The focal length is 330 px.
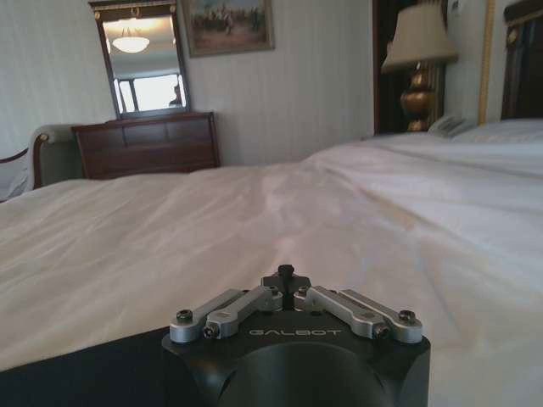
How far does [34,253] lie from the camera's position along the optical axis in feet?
1.942

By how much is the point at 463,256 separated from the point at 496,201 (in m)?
0.089

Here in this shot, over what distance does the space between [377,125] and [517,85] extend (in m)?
1.764

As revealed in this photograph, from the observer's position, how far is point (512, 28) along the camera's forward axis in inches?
59.39

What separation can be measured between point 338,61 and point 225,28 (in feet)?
3.656

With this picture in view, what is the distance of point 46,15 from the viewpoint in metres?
2.899

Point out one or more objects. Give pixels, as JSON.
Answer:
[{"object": "clothes", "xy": [77, 373]}]

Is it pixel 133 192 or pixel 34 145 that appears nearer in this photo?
pixel 133 192

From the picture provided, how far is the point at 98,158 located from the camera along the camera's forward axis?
2.785m

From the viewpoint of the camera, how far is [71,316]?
38.6 centimetres

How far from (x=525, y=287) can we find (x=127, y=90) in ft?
11.087

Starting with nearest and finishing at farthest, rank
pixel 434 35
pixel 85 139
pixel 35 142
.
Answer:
1. pixel 434 35
2. pixel 35 142
3. pixel 85 139

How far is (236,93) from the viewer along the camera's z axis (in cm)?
321.6

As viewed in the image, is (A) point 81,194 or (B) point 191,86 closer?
(A) point 81,194

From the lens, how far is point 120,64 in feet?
9.942

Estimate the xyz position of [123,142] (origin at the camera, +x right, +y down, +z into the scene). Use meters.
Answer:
(-1.205, -0.538, 2.771)

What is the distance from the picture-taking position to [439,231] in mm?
539

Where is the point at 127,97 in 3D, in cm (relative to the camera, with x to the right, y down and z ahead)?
(-131.7, -103.1, 311.4)
